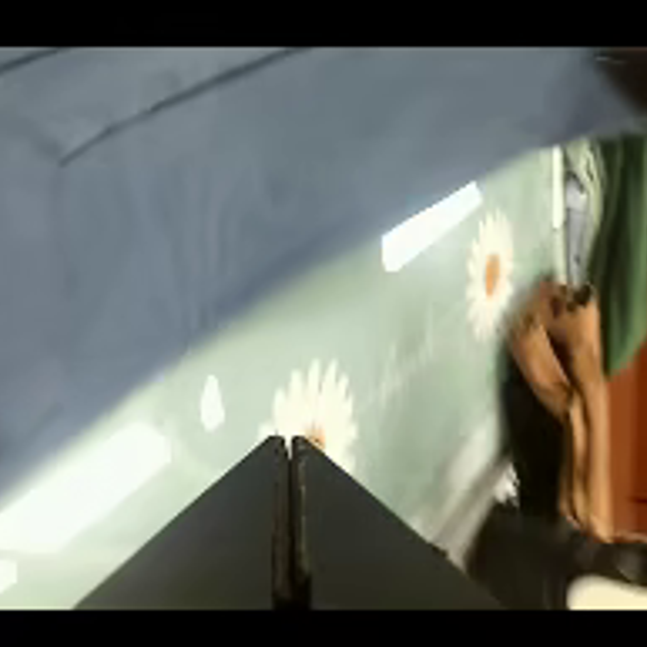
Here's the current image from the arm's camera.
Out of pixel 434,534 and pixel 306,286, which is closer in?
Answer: pixel 306,286
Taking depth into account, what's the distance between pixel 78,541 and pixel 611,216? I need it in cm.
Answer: 76.7
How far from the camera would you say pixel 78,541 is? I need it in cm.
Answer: 34.0
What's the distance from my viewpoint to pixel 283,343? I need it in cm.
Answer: 45.4
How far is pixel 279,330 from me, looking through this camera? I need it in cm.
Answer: 45.1
